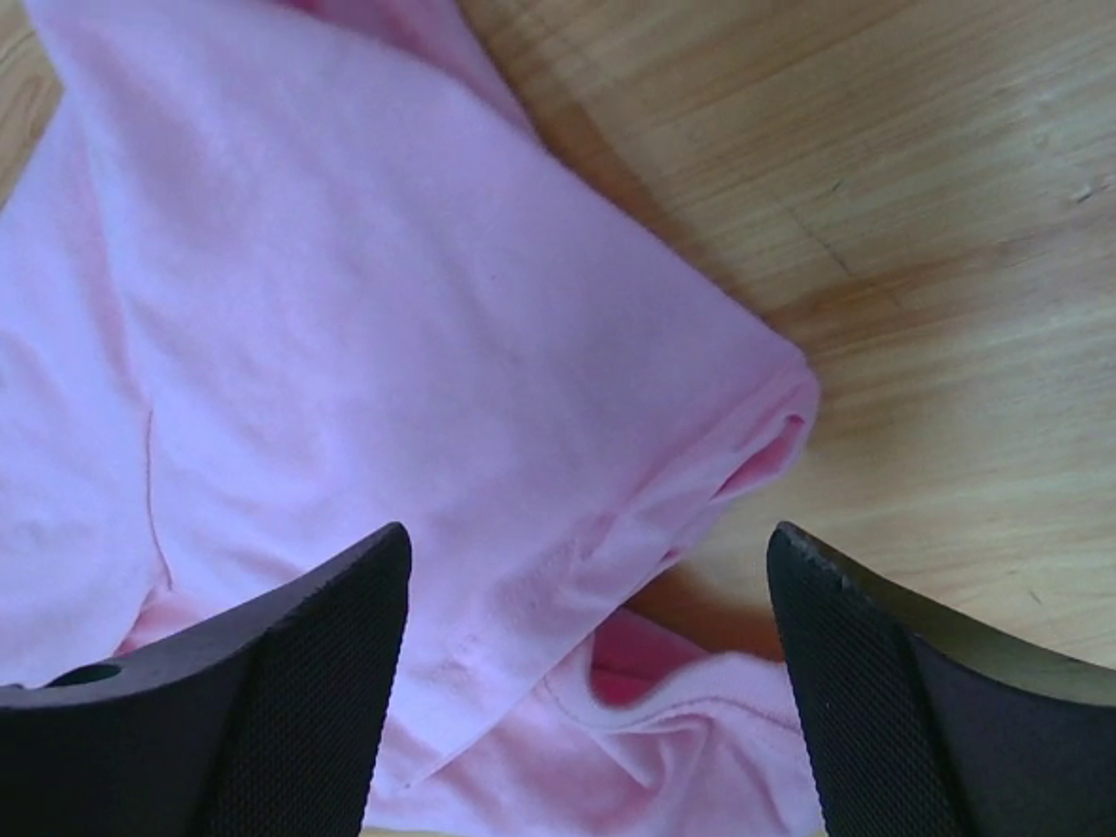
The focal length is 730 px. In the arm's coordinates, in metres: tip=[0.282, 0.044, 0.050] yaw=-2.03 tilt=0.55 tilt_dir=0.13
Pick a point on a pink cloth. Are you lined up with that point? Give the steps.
Pink cloth: pixel (316, 307)
Spot straight below the gripper: (619, 507)
Offset right in the image ~ -0.072 m
Offset up in the image ~ 0.041 m
Image right, in the arm's axes = (cos(yaw), sin(yaw)) = (cos(-2.03), sin(-2.03)) = (-0.443, -0.896)
Image up, in the arm's axes = (-sin(yaw), cos(yaw)) = (0.896, -0.443)
Move = offset right * image right + offset up * image up = -0.072 * (-0.443, -0.896) + 0.041 * (0.896, -0.443) = (0.069, 0.046) m
Goal = tip + move = (0.282, 0.044) + (0.069, 0.046) = (0.351, 0.090) m
Distance to move = sqrt(0.069**2 + 0.046**2) = 0.083 m
Lined up (within 0.02 m)? 0.083 >= 0.02, so no
